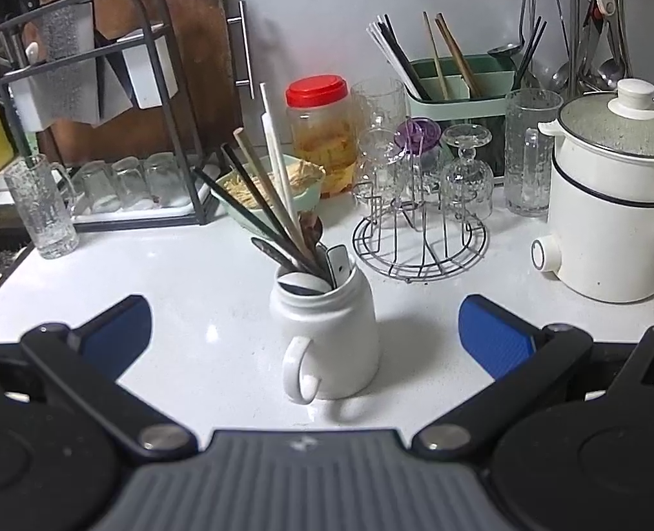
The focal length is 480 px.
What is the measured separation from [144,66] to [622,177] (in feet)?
1.918

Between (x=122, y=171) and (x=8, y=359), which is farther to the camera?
(x=122, y=171)

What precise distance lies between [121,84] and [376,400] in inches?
21.26

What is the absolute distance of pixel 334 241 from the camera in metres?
0.632

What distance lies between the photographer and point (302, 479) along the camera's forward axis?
0.053 m

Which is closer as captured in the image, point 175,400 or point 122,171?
point 175,400

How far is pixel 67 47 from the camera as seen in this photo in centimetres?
55.5

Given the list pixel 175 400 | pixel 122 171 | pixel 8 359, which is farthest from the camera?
pixel 122 171

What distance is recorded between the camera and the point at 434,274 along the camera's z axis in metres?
0.548

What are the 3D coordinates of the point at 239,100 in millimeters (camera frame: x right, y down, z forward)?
(-135, -252, 694)

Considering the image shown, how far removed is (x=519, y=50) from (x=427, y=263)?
1.128 ft

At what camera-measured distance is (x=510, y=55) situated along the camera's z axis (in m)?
0.610

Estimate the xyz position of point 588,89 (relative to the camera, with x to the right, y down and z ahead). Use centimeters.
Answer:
(38.0, -23.5, 57.7)

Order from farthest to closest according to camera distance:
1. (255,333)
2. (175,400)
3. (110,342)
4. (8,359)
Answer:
(255,333) → (175,400) → (110,342) → (8,359)

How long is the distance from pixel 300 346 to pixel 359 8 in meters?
0.523

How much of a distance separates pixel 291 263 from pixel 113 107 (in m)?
0.437

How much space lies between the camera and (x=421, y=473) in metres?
0.054

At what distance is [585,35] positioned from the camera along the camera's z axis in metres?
0.533

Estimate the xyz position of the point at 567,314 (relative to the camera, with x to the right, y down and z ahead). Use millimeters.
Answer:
(254, 60, 462)

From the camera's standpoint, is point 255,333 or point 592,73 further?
point 592,73

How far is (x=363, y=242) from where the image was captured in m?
0.616

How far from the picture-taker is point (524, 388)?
72mm

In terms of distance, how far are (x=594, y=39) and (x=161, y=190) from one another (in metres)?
0.699
